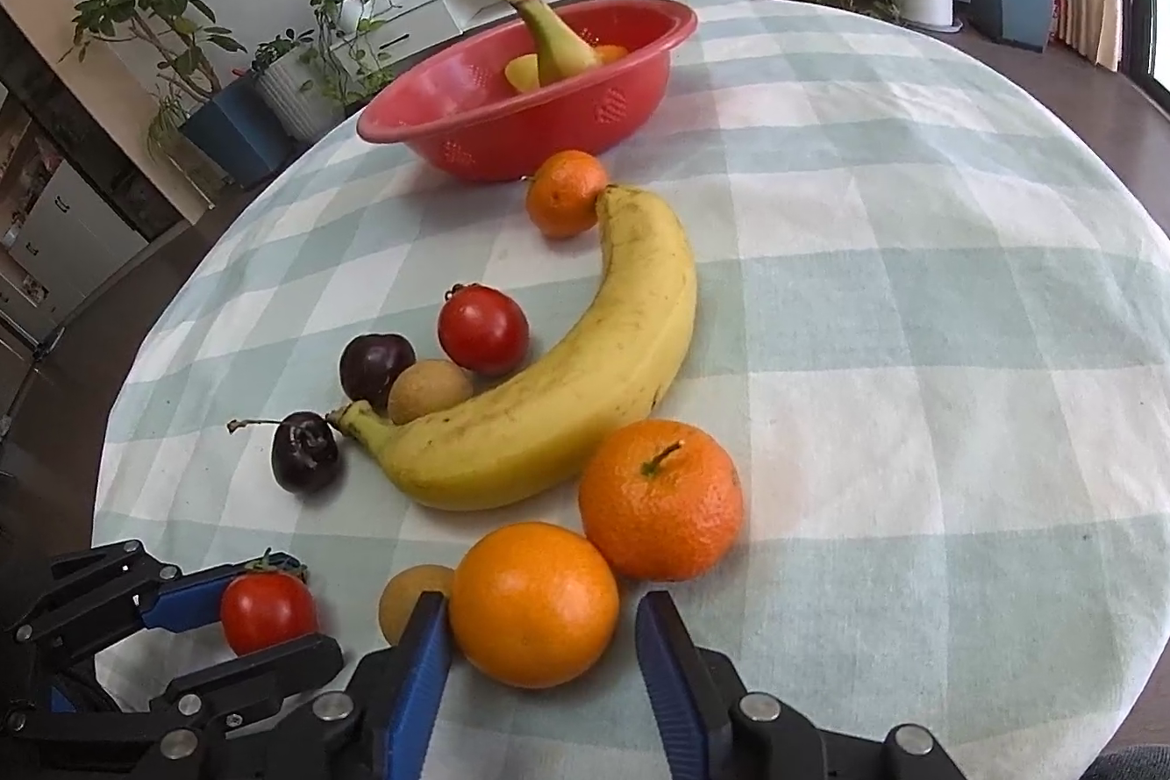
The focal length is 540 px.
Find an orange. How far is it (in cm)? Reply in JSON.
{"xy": [535, 604], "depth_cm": 10.4}
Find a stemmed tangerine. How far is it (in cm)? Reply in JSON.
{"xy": [662, 499], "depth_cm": 11.1}
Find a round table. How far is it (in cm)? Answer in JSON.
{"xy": [934, 300], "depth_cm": 13.5}
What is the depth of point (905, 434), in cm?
12.2
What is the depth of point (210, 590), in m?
0.153
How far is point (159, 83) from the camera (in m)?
1.658
